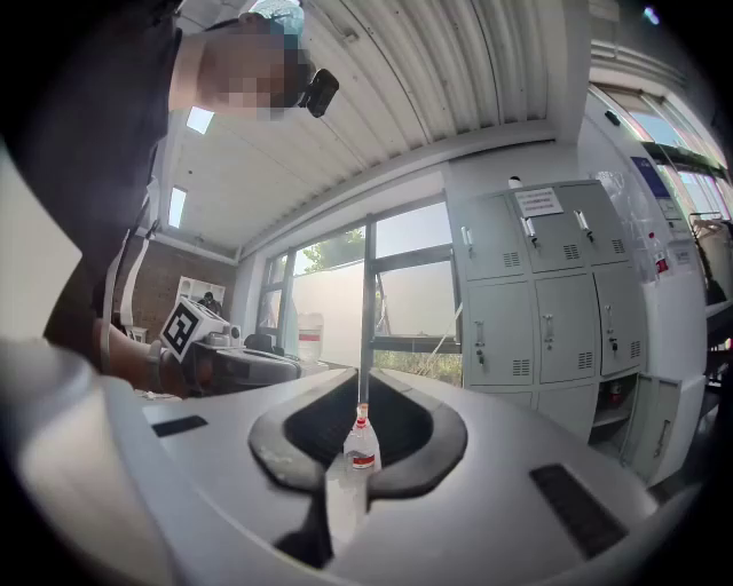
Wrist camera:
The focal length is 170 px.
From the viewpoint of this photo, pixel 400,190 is 1.7 m away.
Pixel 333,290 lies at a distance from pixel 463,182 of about 1.9 m.
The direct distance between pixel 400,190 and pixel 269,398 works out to 2.1 m.
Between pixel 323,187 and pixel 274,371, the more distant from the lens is pixel 323,187.
